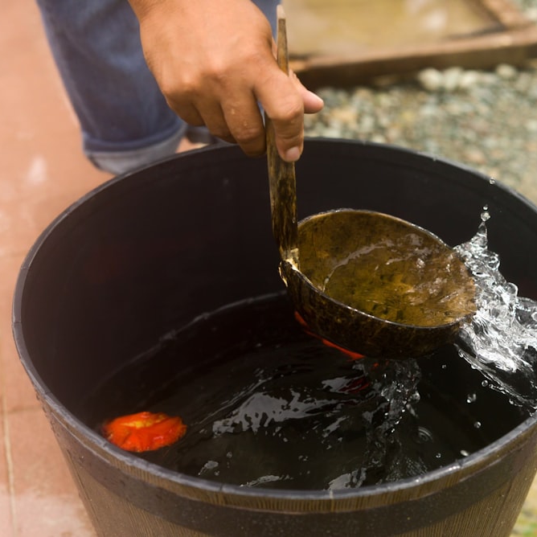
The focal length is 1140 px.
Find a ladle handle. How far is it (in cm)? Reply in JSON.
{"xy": [281, 166], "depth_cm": 86.2}
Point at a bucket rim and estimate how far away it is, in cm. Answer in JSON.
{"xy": [313, 495], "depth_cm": 72.0}
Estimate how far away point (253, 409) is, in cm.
104.9
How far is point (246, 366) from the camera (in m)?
1.11
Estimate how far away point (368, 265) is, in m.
0.98
